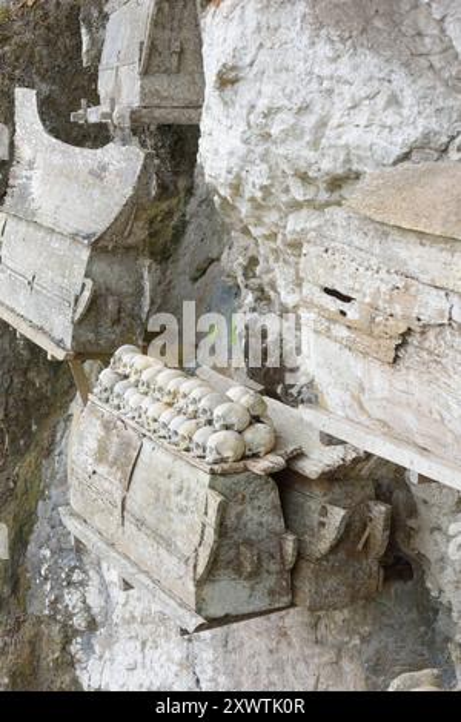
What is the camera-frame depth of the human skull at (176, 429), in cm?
366.3
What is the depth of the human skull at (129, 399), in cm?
405.9
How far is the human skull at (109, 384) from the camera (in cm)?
427.0
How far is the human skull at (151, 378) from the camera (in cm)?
405.9
